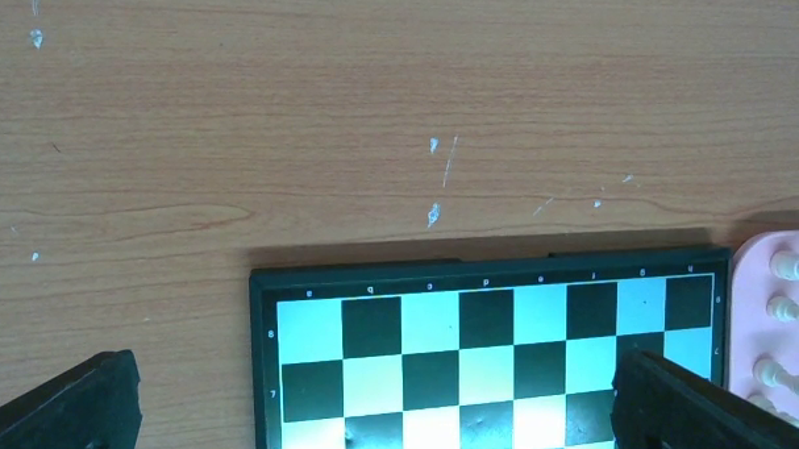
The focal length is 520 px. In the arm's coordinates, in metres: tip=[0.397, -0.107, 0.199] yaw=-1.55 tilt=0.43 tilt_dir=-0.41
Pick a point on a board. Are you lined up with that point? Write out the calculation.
Board: pixel (483, 379)
Spot straight below the gripper: (312, 245)
Gap right in the image: about 0.091 m
Gap up in the image: about -0.074 m
Image right, in the arm's axes = (cos(yaw), sin(yaw)) = (cos(-1.55), sin(-1.55)) = (0.021, -1.000)
Image up, in the arm's axes = (-sin(yaw), cos(yaw)) = (1.000, 0.021)
Move = gap right * image right + gap up * image up = 0.091 * (0.021, -1.000) + (-0.074) * (1.000, 0.021) = (-0.072, -0.093) m
New position = tip + move = (0.397, -0.107) + (-0.072, -0.093) = (0.325, -0.200) m
Length of the move = sqrt((-0.072)^2 + (-0.093)^2) = 0.118 m
Lined up (within 0.02 m)? 0.118 >= 0.02, so no
